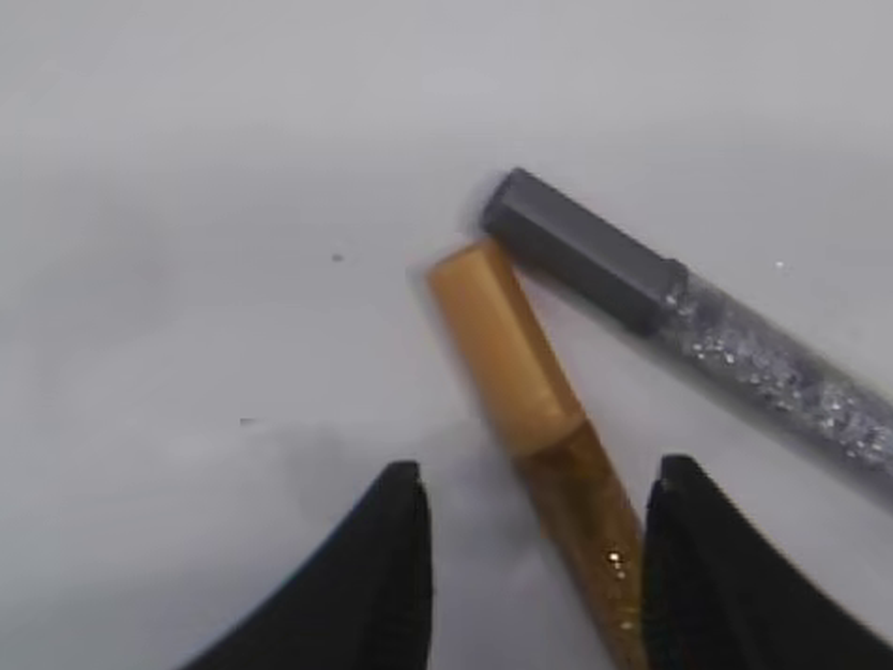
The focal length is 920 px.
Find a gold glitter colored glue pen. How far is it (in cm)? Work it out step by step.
Position in the image: (580, 498)
Edge pixels: (533, 501), (609, 463)
Size in the image = sqrt((609 - 533)^2 + (501 - 463)^2) = 85 px
Real size ≈ 1.3 cm
Distance from the camera = focal length * real size / size in the image = 920 * 1.3 / 85 = 14.1 cm
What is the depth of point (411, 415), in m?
0.15
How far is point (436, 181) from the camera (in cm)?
14.8
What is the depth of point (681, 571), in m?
0.10
